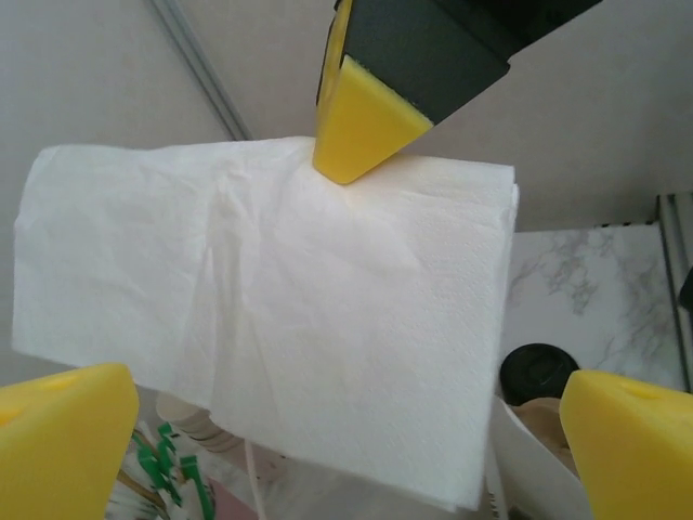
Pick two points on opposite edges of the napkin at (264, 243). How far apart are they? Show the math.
Physical size ≈ 10.8 cm
Edge pixels: (237, 434), (279, 139)
Size in pixels = sqrt((279 - 237)^2 + (434 - 139)^2) = 298 px
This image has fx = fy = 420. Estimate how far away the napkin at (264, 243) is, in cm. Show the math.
Distance = focal length * physical size / size in pixels = 420 * 10.8 / 298 = 15.2 cm
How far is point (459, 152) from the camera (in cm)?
74.2
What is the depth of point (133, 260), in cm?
16.9
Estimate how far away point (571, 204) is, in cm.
73.2
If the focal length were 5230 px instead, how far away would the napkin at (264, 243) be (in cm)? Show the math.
Distance = focal length * physical size / size in pixels = 5230 * 10.8 / 298 = 189.5 cm
